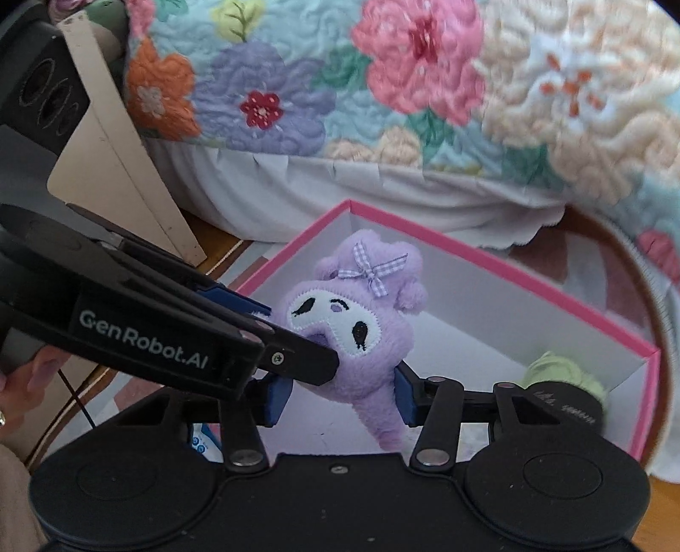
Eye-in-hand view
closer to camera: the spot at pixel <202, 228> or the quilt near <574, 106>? the quilt near <574, 106>
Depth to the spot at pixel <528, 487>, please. around 4.0cm
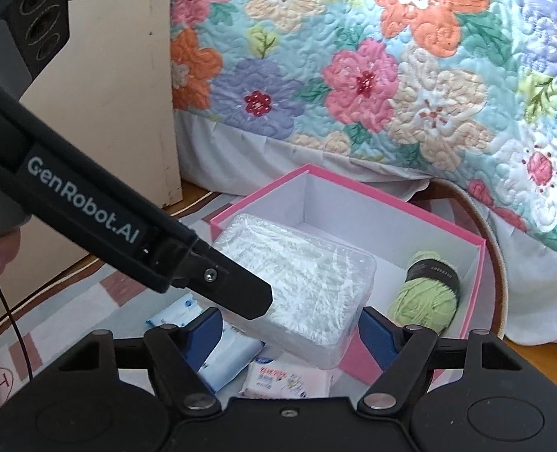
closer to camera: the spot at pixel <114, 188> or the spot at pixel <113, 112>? the spot at pixel <114, 188>
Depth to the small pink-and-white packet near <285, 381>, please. around 27.5cm
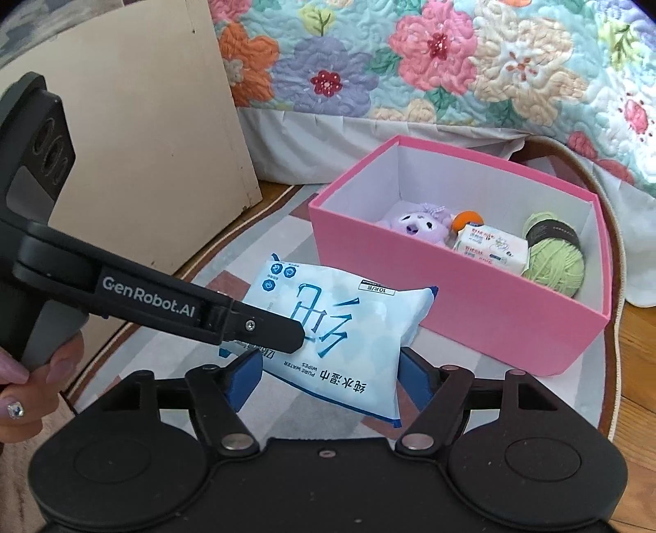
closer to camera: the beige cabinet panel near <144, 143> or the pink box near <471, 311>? the pink box
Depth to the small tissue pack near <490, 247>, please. around 28.6cm
